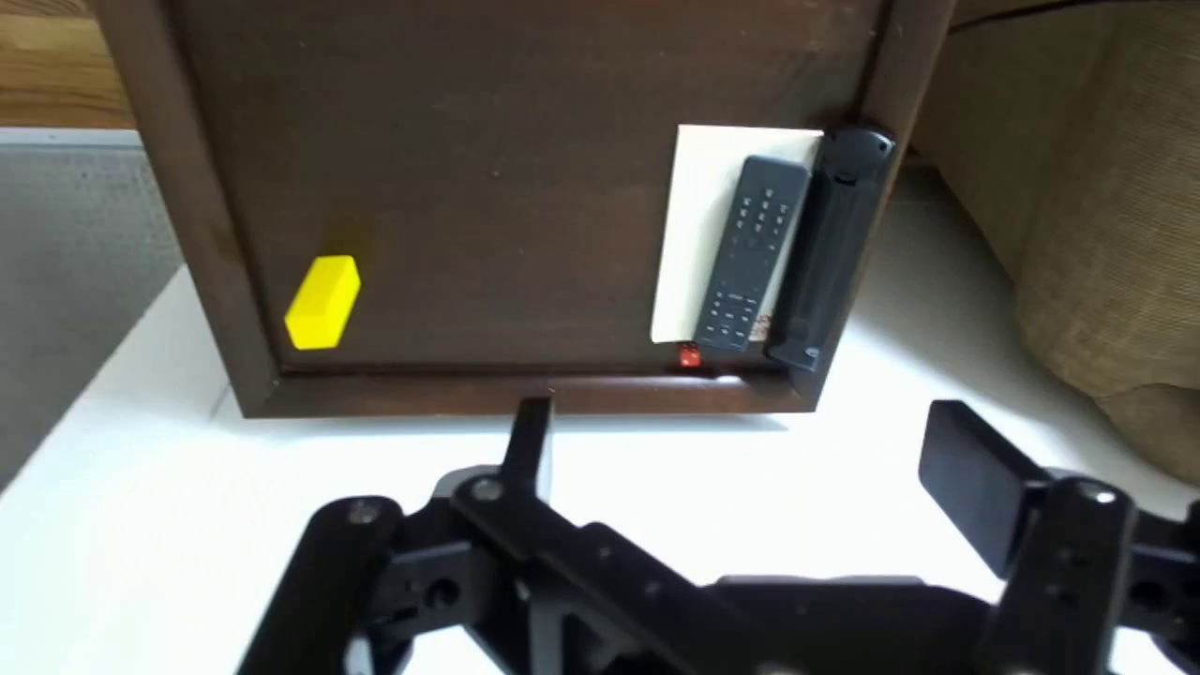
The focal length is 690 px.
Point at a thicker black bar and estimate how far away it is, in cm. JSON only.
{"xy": [837, 248], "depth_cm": 50.7}
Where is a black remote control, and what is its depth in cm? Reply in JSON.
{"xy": [755, 248], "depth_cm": 51.0}
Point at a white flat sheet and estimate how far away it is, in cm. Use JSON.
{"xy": [690, 207], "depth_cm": 51.8}
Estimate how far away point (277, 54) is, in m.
0.436
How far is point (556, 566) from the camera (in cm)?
8.9
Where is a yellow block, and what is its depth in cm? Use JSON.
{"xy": [324, 302], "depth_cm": 49.9}
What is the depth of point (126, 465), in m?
0.590
